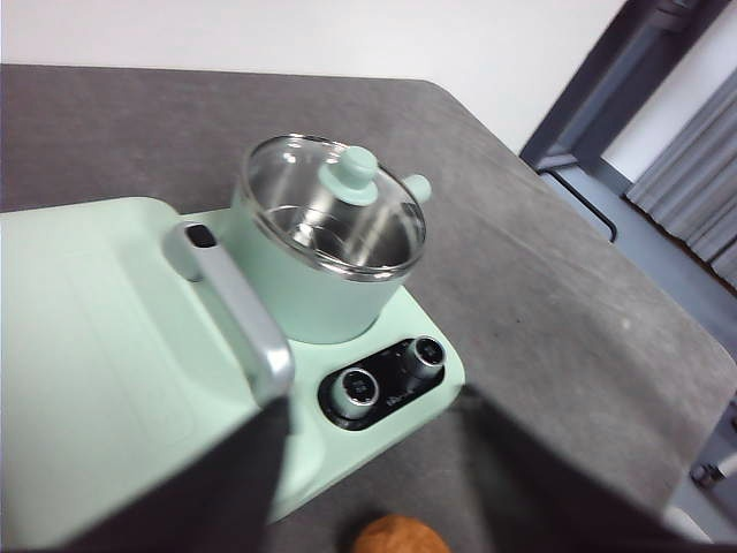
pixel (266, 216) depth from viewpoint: 0.363 m
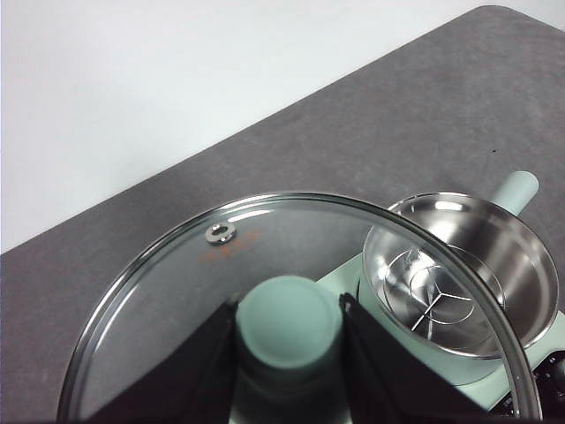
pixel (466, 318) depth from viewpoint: 0.355 m
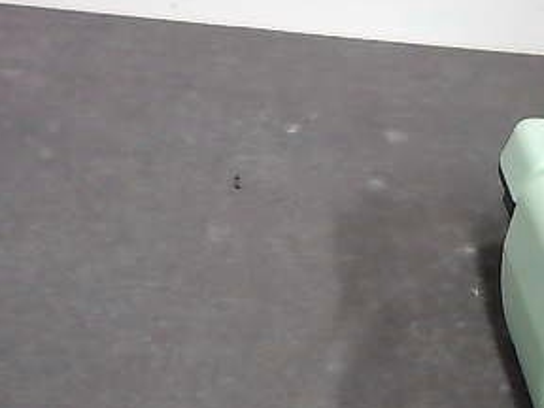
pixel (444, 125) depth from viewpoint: 0.555 m
